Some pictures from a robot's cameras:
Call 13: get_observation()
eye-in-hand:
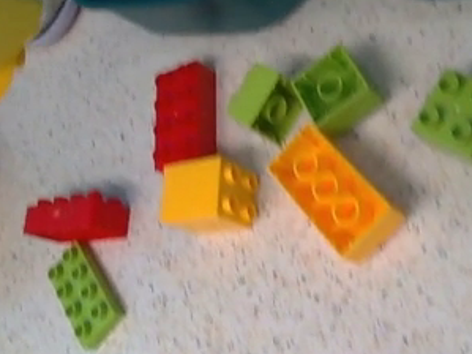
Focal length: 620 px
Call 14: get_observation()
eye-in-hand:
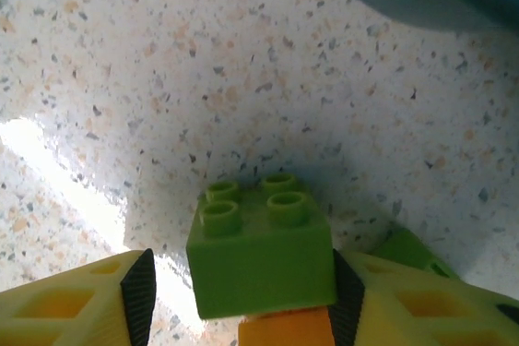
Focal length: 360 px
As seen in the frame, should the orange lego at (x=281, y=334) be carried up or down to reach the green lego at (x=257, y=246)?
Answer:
up
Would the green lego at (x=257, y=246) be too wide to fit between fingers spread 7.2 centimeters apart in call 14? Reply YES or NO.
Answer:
NO
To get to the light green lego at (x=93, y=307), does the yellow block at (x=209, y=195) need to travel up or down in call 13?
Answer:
down
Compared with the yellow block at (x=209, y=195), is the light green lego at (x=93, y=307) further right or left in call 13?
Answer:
left
